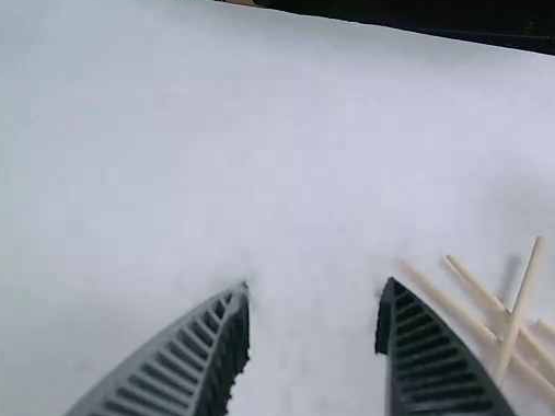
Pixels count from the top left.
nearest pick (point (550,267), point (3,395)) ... Point (3,395)
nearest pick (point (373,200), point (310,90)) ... Point (373,200)
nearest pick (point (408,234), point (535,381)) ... Point (535,381)
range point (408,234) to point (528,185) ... 3.2 inches
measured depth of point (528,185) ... 11.1 inches
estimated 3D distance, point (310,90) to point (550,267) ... 6.7 inches
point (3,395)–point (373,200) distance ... 7.7 inches
